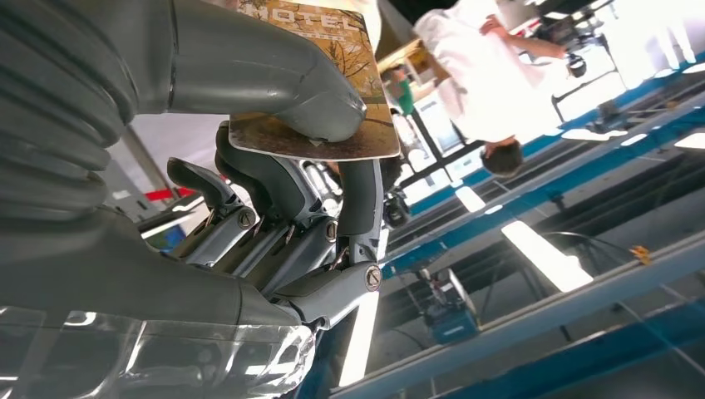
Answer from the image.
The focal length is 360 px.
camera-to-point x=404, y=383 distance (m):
2.23
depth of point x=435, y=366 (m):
2.18
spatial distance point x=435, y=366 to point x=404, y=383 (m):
0.23
